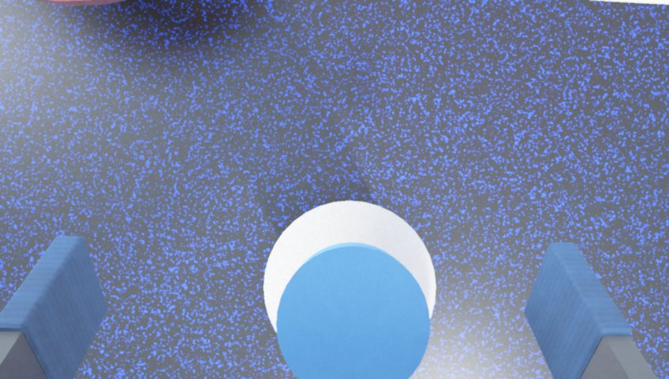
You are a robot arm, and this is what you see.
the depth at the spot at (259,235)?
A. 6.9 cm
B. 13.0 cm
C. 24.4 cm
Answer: C
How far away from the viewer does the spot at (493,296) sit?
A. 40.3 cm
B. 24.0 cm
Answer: B
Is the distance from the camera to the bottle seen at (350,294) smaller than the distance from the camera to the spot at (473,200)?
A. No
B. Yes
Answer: B
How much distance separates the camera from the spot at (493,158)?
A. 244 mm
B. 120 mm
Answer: A
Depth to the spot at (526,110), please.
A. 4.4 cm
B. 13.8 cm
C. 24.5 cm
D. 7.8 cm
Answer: C
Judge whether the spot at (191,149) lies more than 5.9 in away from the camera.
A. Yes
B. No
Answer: A
